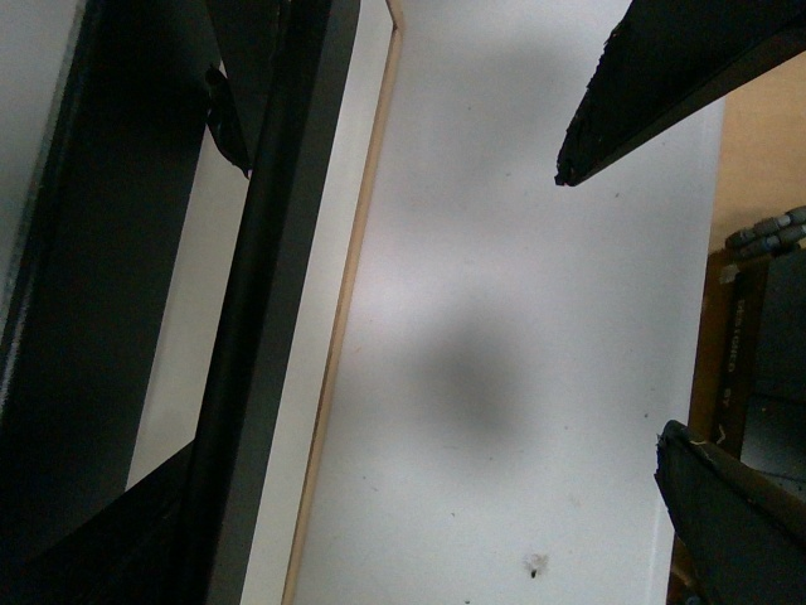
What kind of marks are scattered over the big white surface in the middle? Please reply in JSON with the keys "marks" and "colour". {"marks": "small specks", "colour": "dark"}
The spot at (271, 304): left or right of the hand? left
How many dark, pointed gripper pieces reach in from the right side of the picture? Two dark pieces reach in from the right side.
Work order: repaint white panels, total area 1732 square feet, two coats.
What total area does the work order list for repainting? 1732 square feet
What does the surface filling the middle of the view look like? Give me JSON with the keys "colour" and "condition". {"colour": "white or pale grey", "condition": "slightly dirty"}
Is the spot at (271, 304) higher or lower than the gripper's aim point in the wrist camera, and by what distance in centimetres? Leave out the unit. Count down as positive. -3.6
